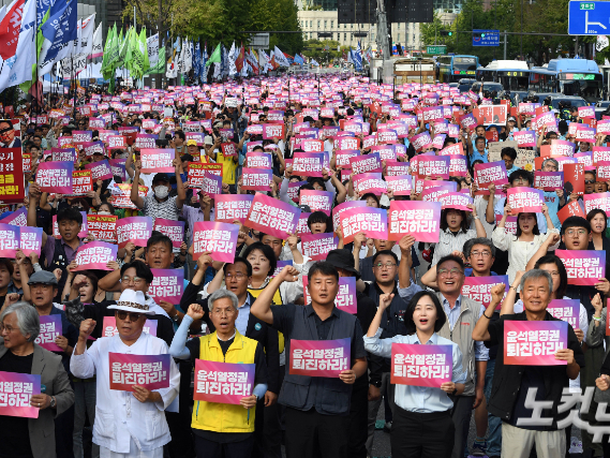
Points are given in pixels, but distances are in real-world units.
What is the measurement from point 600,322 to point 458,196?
3015mm

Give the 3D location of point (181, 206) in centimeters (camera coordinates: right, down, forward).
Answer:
(-136, -25, 1083)

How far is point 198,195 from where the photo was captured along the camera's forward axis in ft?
37.6

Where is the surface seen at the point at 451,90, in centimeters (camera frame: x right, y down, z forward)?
(546, -514, 3645)

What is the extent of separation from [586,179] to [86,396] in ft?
24.3

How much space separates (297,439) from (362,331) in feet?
2.73

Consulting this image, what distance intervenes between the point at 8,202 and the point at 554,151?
8097 mm

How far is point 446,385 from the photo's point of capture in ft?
18.2

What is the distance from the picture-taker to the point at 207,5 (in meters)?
65.0

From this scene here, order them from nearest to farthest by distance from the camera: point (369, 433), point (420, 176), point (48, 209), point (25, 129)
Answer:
point (369, 433) → point (48, 209) → point (420, 176) → point (25, 129)

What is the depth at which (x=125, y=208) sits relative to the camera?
11.1 meters

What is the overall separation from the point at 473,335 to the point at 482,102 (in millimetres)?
23228

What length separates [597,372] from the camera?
684 centimetres

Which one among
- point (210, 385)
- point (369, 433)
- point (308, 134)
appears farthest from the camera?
point (308, 134)

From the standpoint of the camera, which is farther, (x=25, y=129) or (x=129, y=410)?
(x=25, y=129)

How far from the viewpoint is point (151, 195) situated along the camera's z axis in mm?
10894

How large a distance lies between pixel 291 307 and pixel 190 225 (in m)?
4.89

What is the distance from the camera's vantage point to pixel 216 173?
1133 centimetres

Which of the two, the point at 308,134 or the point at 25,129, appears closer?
the point at 308,134

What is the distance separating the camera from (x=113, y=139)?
50.9ft

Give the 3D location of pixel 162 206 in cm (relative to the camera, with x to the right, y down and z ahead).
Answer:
(-156, -25, 1069)

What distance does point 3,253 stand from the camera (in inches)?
303

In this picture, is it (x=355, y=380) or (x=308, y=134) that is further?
(x=308, y=134)
